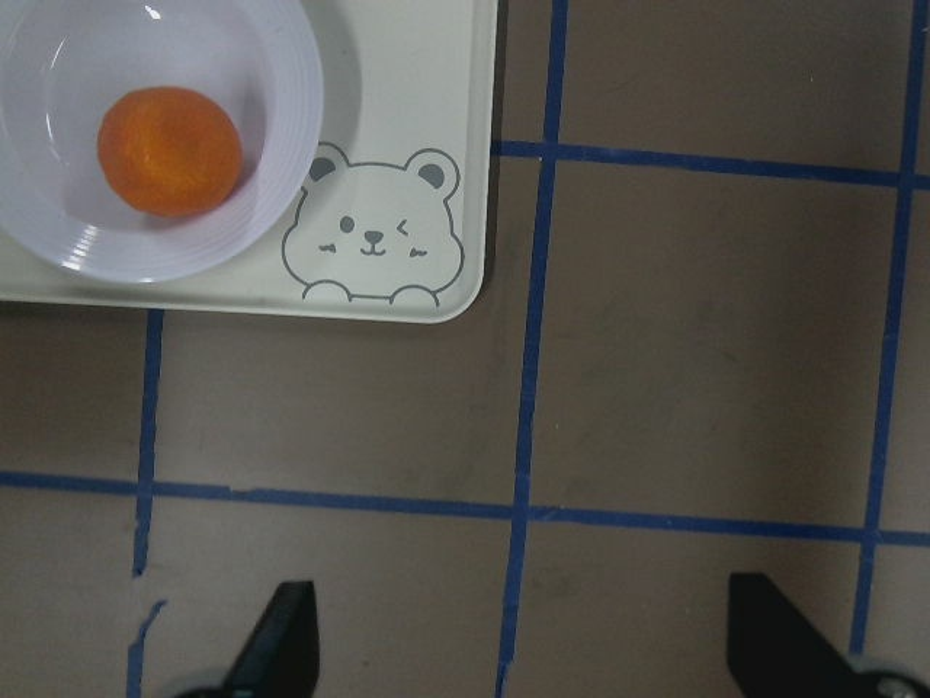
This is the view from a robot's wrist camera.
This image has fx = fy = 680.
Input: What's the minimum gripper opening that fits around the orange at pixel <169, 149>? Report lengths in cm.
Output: 8.0 cm.
